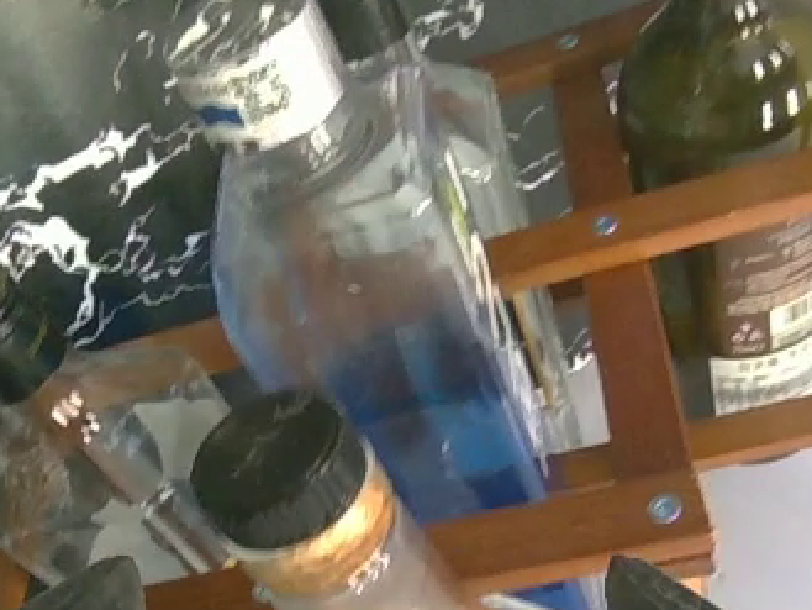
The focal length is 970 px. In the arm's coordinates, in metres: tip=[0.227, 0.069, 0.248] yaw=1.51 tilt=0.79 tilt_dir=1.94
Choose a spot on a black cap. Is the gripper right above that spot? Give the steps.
Black cap: pixel (280, 470)
Spot straight below the gripper: (321, 535)
Gap right in the picture ~ -0.001 m
Gap up in the picture ~ 0.009 m
Picture right, in the arm's axes = (cos(yaw), sin(yaw)) = (cos(1.51), sin(1.51)) = (0.061, 0.998)
Picture up, in the arm's axes = (-sin(yaw), cos(yaw)) = (-0.998, 0.061)
Move = gap right * picture right + gap up * picture up = -0.001 * (0.061, 0.998) + 0.009 * (-0.998, 0.061) = (-0.009, 0.000) m
New position = tip + move = (0.227, 0.069) + (-0.009, 0.000) = (0.218, 0.069) m
Length of the move = sqrt((-0.009)**2 + 0.000**2) = 0.009 m
Lined up (within 0.02 m)? 0.009 < 0.02, so yes
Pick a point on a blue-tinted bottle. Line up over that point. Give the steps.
Blue-tinted bottle: pixel (376, 258)
Spot straight below the gripper: (321, 535)
Gap right in the picture ~ 0.060 m
Gap up in the picture ~ 0.017 m
Picture right, in the arm's axes = (cos(yaw), sin(yaw)) = (cos(1.51), sin(1.51)) = (0.061, 0.998)
Picture up, in the arm's axes = (-sin(yaw), cos(yaw)) = (-0.998, 0.061)
Move = gap right * picture right + gap up * picture up = 0.060 * (0.061, 0.998) + 0.017 * (-0.998, 0.061) = (-0.013, 0.061) m
New position = tip + move = (0.227, 0.069) + (-0.013, 0.061) = (0.214, 0.130) m
Length of the move = sqrt((-0.013)**2 + 0.061**2) = 0.062 m
Lined up before the move (within 0.02 m)? 0.062 >= 0.02, so no
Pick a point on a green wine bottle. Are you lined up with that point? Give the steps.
Green wine bottle: pixel (726, 85)
Spot straight below the gripper: (321, 535)
Gap right in the picture ~ 0.217 m
Gap up in the picture ~ 0.030 m
Picture right, in the arm's axes = (cos(yaw), sin(yaw)) = (cos(1.51), sin(1.51)) = (0.061, 0.998)
Picture up, in the arm's axes = (-sin(yaw), cos(yaw)) = (-0.998, 0.061)
Move = gap right * picture right + gap up * picture up = 0.217 * (0.061, 0.998) + 0.030 * (-0.998, 0.061) = (-0.017, 0.218) m
New position = tip + move = (0.227, 0.069) + (-0.017, 0.218) = (0.210, 0.287) m
Length of the move = sqrt((-0.017)**2 + 0.218**2) = 0.219 m
Lined up (within 0.02 m)? 0.219 >= 0.02, so no
